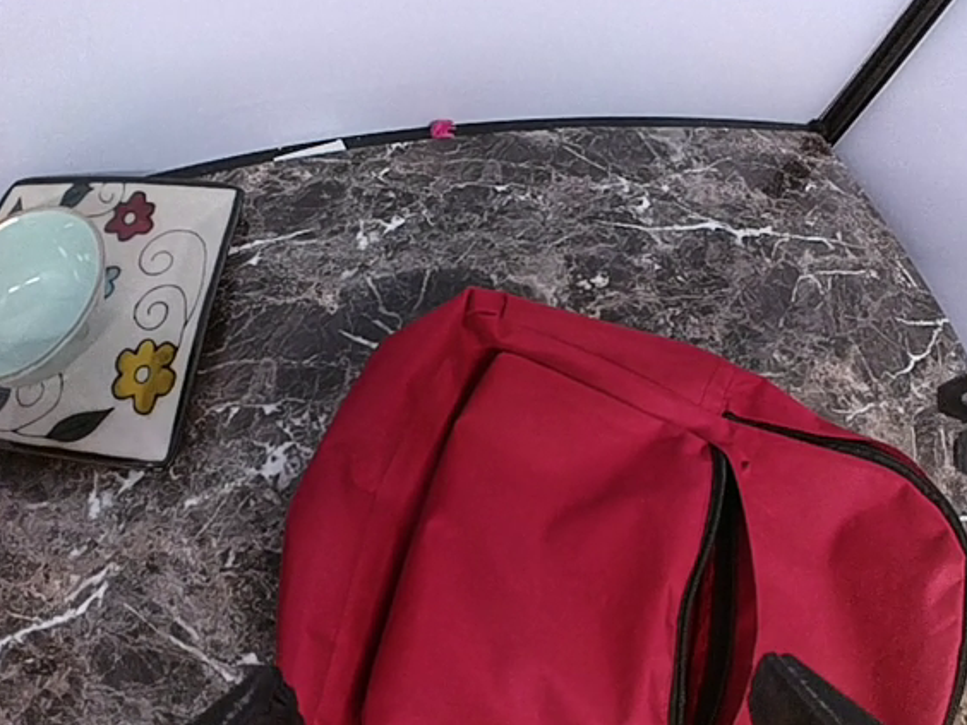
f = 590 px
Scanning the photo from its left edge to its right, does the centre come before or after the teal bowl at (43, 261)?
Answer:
After.
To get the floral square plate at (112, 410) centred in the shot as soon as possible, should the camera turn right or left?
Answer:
Left.
